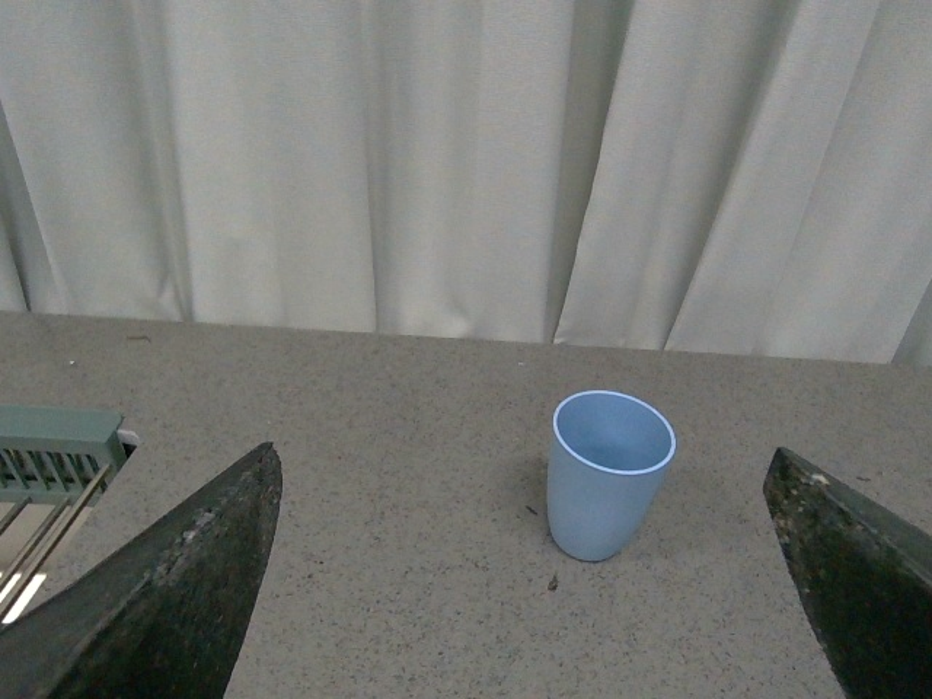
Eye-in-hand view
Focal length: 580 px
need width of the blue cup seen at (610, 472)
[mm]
70
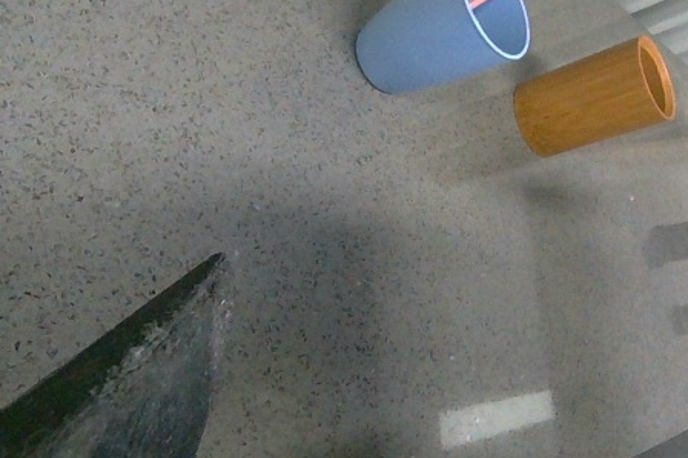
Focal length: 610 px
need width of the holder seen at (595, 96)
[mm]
76
